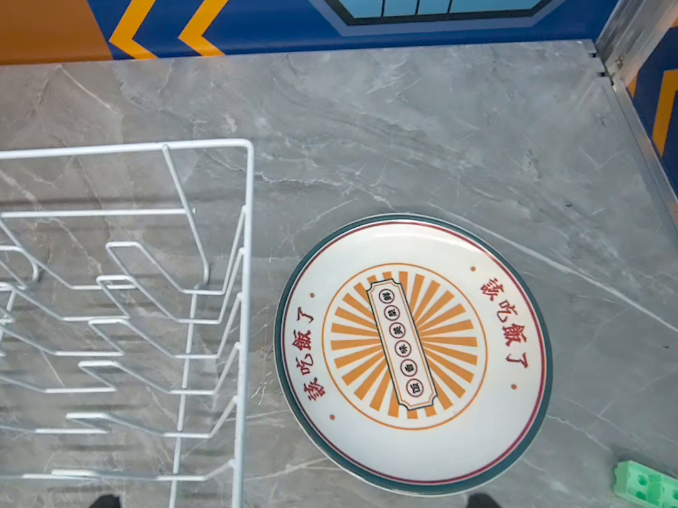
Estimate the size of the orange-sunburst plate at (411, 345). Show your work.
Real span ≈ 17.7 cm
Edge pixels: (321, 447), (506, 262)
Span in pixels = √((506 − 321)² + (447 − 262)²) = 262 px
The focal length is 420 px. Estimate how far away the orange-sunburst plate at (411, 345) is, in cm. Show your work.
Distance = focal length × real span / span in pixels = 420 × 17.7 / 262 = 28.4 cm
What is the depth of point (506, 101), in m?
0.425
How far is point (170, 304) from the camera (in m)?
0.347
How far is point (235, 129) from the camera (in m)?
0.427
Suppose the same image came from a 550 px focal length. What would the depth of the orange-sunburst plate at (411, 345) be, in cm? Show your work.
Distance = focal length × real span / span in pixels = 550 × 17.7 / 262 = 37.2 cm
